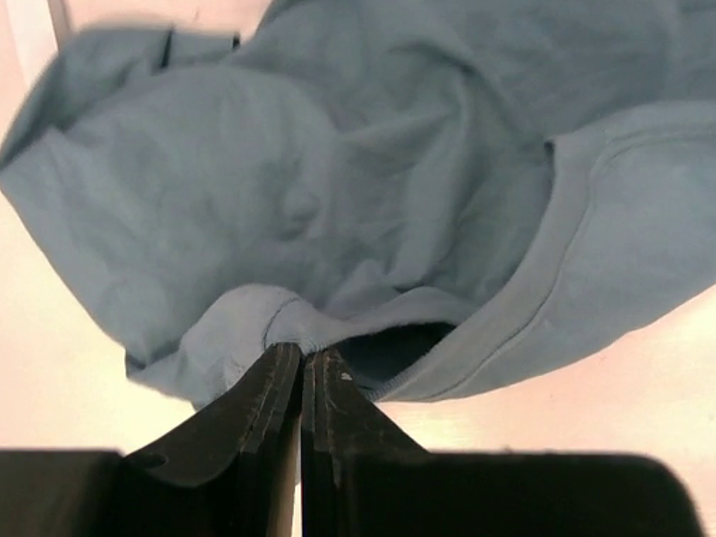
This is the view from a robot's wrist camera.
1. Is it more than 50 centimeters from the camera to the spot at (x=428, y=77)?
No.
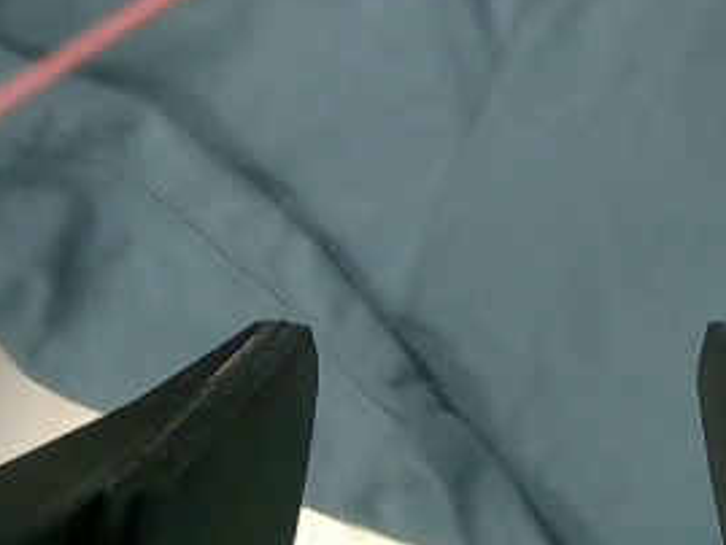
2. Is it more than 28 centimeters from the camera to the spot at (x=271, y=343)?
No.
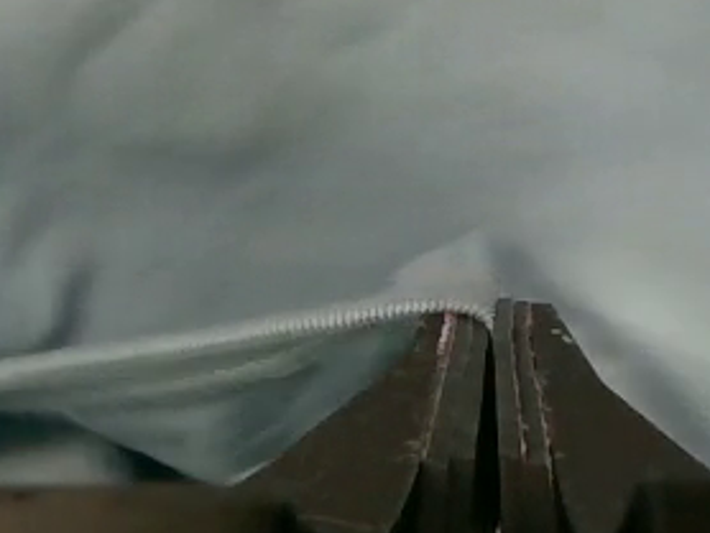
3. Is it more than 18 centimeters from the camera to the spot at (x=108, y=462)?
Yes.
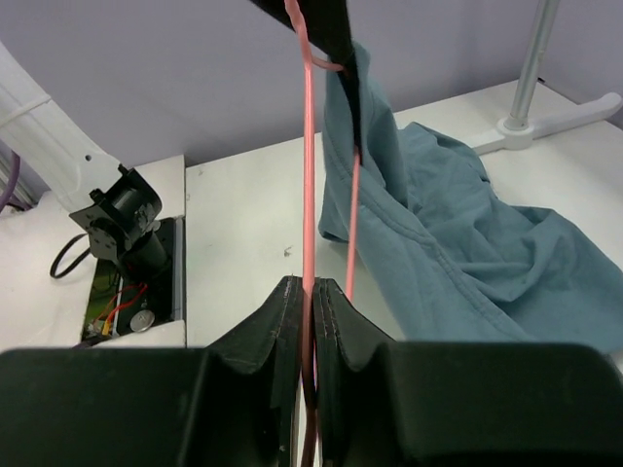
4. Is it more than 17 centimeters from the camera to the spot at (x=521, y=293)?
Yes.
